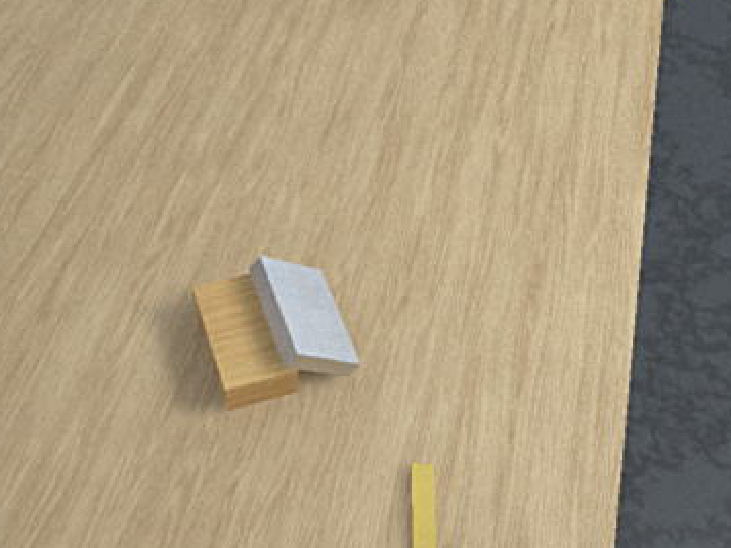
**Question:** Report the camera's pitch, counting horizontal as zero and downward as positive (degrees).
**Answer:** 52

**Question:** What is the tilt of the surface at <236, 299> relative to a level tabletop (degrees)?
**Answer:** 0

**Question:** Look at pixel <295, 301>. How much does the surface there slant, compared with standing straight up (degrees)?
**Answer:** 53

